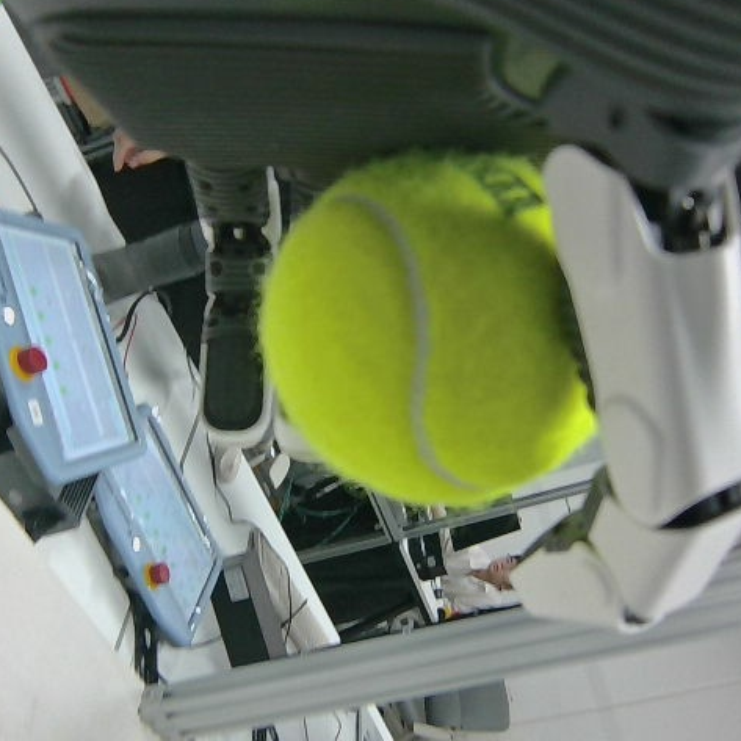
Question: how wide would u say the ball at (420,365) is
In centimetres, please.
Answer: 4.4 centimetres, roughly.

